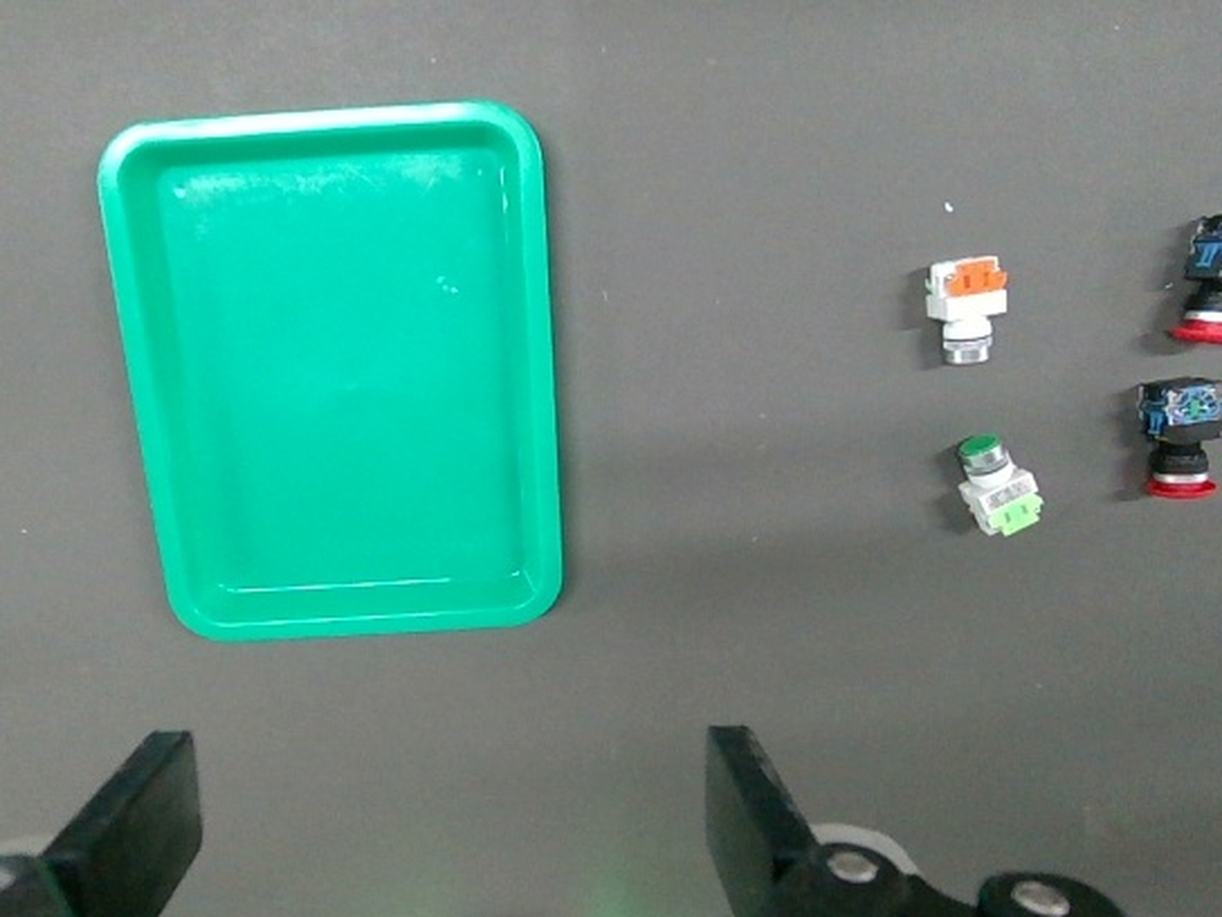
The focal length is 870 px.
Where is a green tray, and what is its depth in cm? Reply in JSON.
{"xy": [331, 273], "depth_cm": 55.3}
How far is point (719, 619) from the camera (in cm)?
61.7
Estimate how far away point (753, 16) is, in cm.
51.6
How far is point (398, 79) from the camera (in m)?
0.524
